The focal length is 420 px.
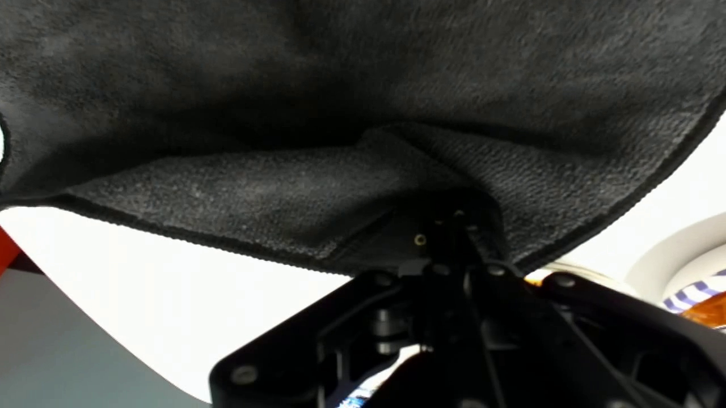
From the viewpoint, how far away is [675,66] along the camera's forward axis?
15.8 cm

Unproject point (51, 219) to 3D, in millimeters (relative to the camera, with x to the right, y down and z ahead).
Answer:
(-206, 9, 273)

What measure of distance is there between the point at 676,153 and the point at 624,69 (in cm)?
4.1

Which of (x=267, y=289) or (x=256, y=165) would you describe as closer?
(x=256, y=165)

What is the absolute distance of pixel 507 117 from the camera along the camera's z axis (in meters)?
0.183

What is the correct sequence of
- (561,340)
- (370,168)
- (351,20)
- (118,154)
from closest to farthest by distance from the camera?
(561,340)
(351,20)
(370,168)
(118,154)

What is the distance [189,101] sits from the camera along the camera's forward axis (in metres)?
0.197

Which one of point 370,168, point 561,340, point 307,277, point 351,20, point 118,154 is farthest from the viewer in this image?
point 307,277

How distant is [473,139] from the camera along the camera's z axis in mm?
180

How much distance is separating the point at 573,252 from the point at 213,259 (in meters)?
0.237

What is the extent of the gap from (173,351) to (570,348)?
1.388 feet

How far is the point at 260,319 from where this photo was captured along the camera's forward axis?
0.352 m

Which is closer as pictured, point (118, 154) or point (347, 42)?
point (347, 42)

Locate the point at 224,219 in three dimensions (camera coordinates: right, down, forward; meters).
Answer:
(-0.060, 0.006, 0.176)

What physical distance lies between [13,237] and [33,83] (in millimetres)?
158

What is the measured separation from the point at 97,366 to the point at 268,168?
115.1 cm

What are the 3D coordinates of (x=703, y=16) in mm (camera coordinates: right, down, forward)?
(117, -66, 145)

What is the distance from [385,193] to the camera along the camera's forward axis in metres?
0.184

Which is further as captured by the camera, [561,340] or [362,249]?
[362,249]

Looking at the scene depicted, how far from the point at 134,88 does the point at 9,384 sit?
1222mm

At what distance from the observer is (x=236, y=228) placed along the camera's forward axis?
0.178 metres

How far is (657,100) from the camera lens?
165 mm

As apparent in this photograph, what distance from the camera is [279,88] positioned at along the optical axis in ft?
0.620
